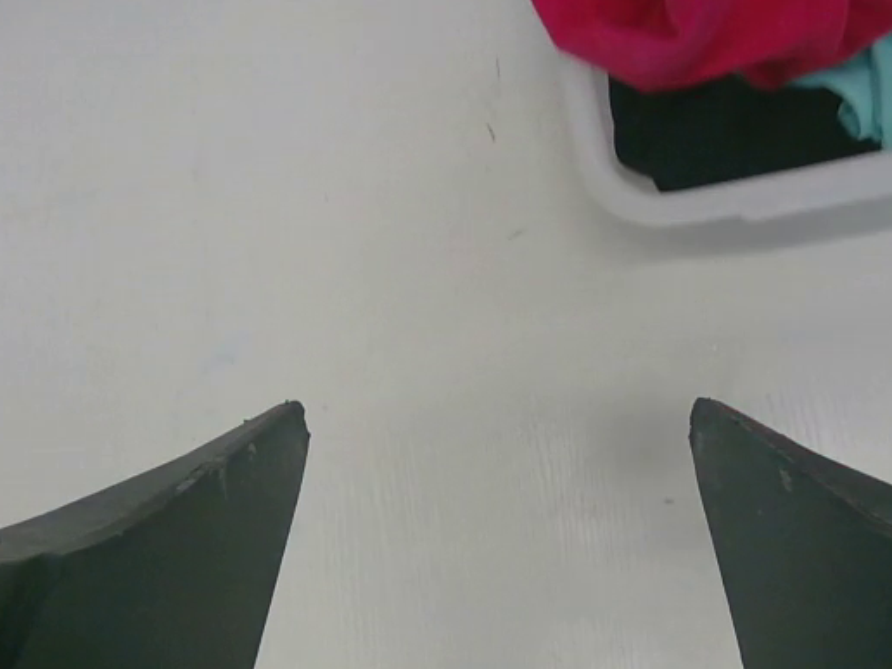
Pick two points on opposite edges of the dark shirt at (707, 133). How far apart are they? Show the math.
Physical size ~ 10.3 cm
Edges: (615, 135), (848, 131)
Size in the image = sqrt((848 - 615)**2 + (135 - 131)**2) = 233 px
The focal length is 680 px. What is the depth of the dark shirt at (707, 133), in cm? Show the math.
Depth = focal length * physical size / size in the image = 680 * 10.3 / 233 = 30.1 cm
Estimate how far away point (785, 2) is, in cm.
24.6
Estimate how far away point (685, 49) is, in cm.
24.3
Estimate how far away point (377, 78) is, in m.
0.44
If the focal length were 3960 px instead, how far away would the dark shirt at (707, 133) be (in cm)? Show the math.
Depth = focal length * physical size / size in the image = 3960 * 10.3 / 233 = 175.1 cm
